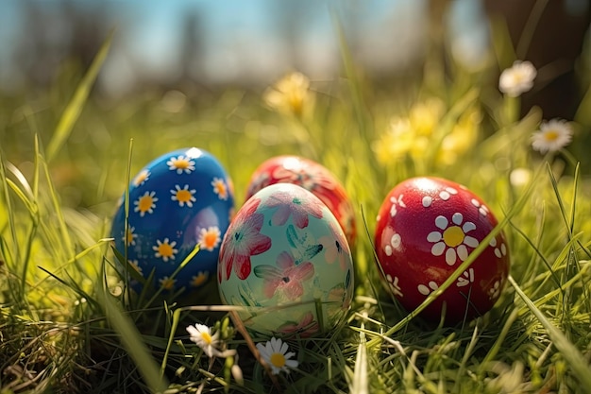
I'd like the distance from the camera to the blue egg at x=176, y=219. Report lengths in cm. Leave out the unit. 31.6
Compute the depth of the blade of grass at x=77, y=101 in camera coordinates. Report lengths in cm. Leave out the unit. 35.9
Give the depth of the painted easter egg at x=286, y=263 relative to the camera. Report lengths in cm. Leave out the unit. 28.7
ok so the red egg with white daisy pattern at x=439, y=249 and pixel x=421, y=130, which one is further away from the camera in this shot pixel x=421, y=130
Checking: how far is pixel x=318, y=228 from my camera right now? Report lengths in cm. Leave out the unit. 29.3
